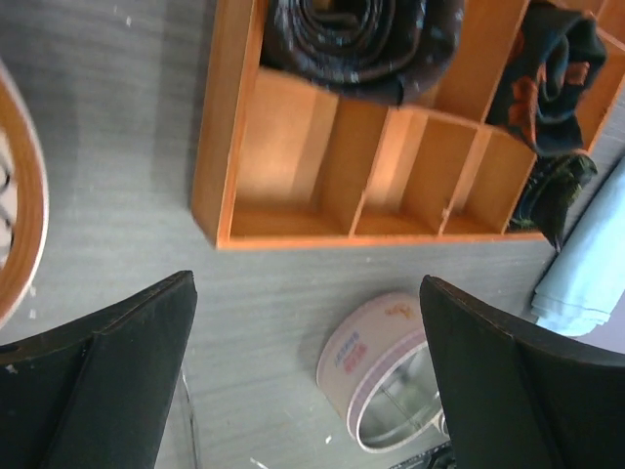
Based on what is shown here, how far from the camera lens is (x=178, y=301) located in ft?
0.425

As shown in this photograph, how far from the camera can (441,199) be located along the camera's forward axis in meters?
0.285

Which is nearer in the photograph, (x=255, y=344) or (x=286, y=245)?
(x=286, y=245)

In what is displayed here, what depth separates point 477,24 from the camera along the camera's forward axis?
0.255 meters

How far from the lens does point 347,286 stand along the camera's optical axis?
1.091 feet

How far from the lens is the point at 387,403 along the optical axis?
0.416m

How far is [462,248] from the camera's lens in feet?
1.311

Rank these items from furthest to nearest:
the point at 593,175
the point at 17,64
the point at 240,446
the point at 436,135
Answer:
the point at 240,446 → the point at 593,175 → the point at 436,135 → the point at 17,64

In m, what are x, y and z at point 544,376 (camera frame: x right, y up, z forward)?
(0.043, -0.026, 0.070)

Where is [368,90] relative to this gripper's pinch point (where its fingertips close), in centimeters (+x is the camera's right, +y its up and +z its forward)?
(2.8, 8.4, 2.6)

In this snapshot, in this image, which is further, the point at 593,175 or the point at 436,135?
the point at 593,175

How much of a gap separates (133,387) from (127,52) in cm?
15.6

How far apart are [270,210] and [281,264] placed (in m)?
0.051

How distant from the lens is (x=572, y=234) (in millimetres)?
516

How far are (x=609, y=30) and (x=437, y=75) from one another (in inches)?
10.33

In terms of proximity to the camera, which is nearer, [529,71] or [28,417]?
[28,417]

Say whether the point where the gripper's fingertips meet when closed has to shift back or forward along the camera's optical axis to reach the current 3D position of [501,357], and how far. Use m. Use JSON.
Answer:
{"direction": "back", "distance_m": 0.064}

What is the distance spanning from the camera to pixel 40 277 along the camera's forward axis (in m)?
0.203

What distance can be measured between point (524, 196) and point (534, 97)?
11.2cm

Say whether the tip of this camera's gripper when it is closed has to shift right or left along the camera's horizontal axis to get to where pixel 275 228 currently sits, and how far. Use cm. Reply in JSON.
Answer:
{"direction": "left", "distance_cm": 2.0}

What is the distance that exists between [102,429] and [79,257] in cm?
15.3

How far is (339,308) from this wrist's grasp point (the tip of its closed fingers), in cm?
19.7

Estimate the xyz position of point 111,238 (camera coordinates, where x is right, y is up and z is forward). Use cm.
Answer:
(-11.3, -0.1, 21.4)

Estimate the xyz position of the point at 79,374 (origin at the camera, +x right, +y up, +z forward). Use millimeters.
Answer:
(-46, -27, 75)

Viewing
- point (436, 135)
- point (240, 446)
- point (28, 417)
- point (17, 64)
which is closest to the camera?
point (28, 417)

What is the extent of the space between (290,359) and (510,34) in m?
0.291

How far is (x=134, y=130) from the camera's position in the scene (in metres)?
0.196
